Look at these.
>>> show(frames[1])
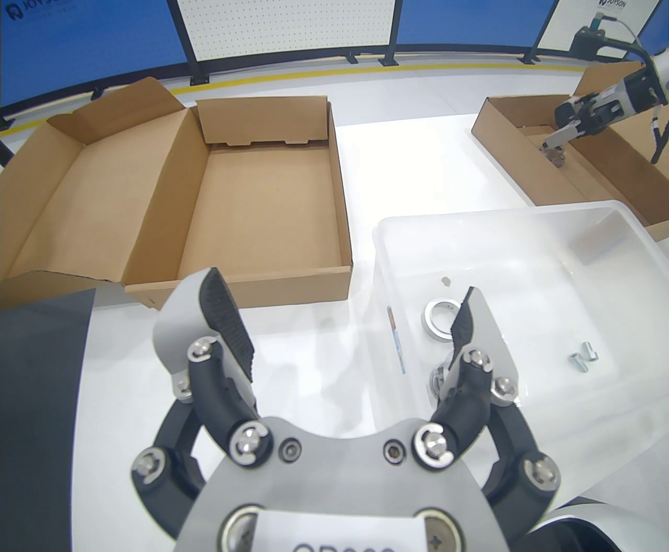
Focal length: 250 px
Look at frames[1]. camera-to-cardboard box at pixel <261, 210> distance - 352 mm
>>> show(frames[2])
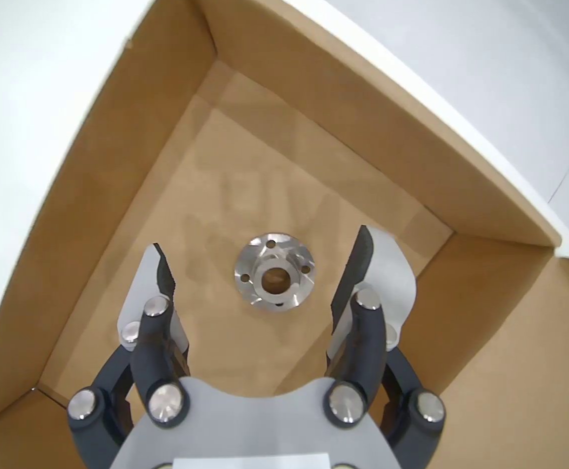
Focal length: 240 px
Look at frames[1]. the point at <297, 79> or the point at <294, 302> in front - the point at <294, 302>
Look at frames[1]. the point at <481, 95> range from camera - 1432 mm
